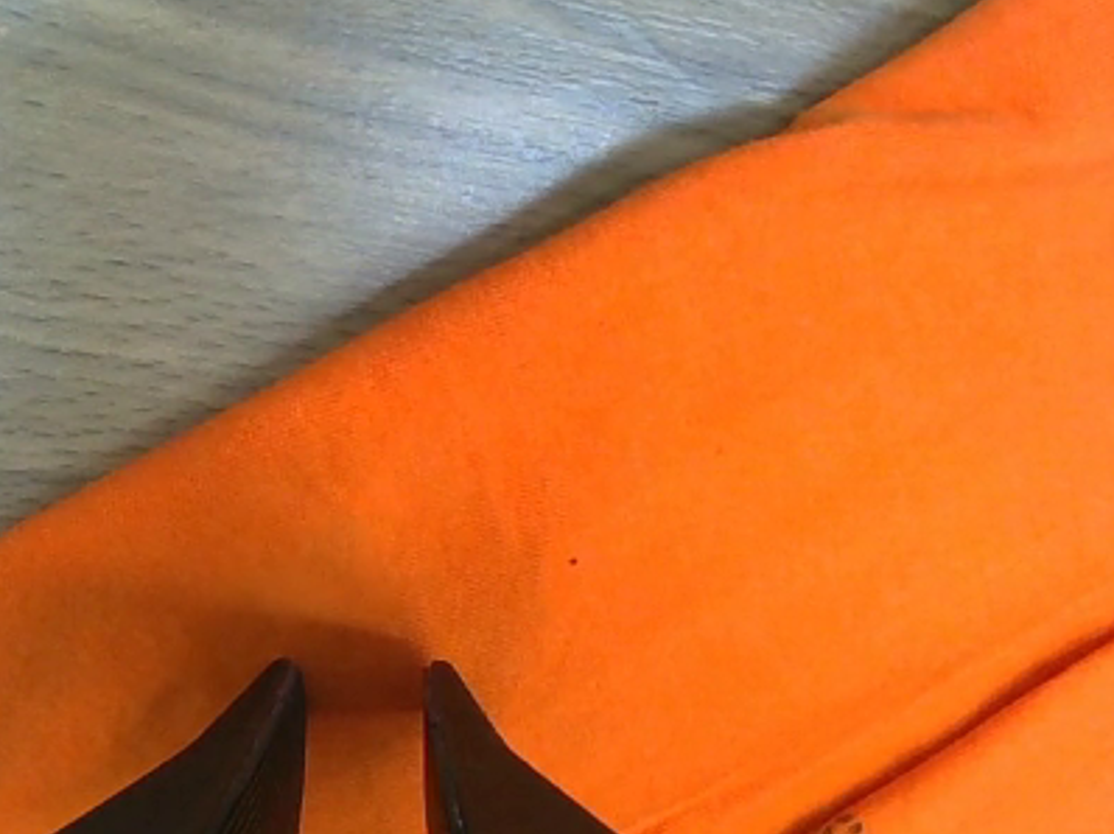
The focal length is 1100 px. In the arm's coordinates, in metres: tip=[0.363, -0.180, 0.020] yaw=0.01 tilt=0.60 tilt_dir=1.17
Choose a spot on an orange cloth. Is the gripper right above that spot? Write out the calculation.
Orange cloth: at (852, 474)
Where the gripper would land: (351, 682)
Gap right in the picture ≈ 0.075 m
Gap up in the picture ≈ 0.024 m
Picture right, in the arm's axes = (cos(yaw), sin(yaw)) = (cos(0.01), sin(0.01)) = (1.000, 0.010)
Picture up, in the arm's axes = (-sin(yaw), cos(yaw)) = (-0.010, 1.000)
Move = gap right × picture right + gap up × picture up = 0.075 × (1.000, 0.010) + 0.024 × (-0.010, 1.000) = (0.075, 0.025) m
Goal = tip + move = (0.363, -0.180) + (0.075, 0.025) = (0.438, -0.155) m
Distance to move = √(0.075² + 0.025²) = 0.079 m
Lined up (within 0.02 m)? 0.079 ≥ 0.02, so no
